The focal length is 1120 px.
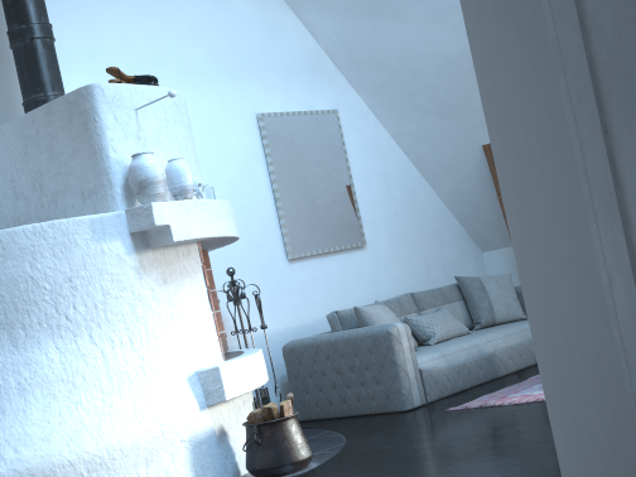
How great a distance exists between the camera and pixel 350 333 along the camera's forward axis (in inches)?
312

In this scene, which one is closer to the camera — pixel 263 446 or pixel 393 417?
pixel 263 446

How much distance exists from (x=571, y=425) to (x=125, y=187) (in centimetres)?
409

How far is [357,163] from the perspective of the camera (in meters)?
9.78

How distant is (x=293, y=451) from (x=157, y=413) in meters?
0.78

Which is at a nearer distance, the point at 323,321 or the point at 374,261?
the point at 323,321

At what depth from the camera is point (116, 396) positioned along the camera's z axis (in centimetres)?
569

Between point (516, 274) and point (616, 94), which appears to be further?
point (516, 274)

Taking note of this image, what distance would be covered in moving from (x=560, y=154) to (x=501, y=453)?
3.52 meters

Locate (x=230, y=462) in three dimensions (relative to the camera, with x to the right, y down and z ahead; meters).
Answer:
(-0.50, 1.27, 6.26)

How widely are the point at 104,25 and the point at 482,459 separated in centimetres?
438

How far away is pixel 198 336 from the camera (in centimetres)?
630

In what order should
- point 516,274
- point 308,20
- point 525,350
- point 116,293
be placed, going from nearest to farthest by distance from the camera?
1. point 116,293
2. point 525,350
3. point 308,20
4. point 516,274

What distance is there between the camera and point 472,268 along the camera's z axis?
10749 mm

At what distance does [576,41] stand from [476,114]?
7.91 metres

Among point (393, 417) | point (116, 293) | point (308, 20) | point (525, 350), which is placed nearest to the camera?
point (116, 293)

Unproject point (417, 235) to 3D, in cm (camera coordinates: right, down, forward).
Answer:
(89, -2, 1021)

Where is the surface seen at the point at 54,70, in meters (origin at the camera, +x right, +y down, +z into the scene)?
(-1.65, -1.05, 7.00)

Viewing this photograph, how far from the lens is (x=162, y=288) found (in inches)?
242

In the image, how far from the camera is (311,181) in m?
9.25

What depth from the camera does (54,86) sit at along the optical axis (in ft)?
22.9

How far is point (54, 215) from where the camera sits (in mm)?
6388

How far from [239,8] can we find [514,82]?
7.01 meters
